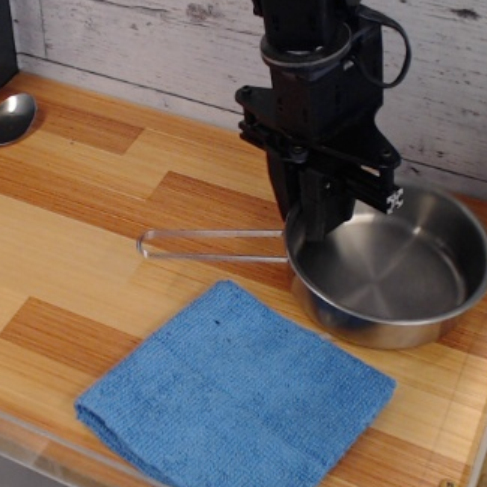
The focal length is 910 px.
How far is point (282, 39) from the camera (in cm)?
40.1
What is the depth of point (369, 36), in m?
0.413
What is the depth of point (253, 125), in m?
0.476
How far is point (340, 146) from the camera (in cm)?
41.9
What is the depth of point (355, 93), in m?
0.426
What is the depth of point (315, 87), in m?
0.406
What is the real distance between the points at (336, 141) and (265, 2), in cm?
7.4
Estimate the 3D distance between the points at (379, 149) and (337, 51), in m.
0.049
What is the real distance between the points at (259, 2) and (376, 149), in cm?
8.4
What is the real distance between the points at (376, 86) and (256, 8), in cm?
7.2
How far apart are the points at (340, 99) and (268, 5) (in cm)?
5.9
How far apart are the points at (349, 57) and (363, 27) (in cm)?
1.4
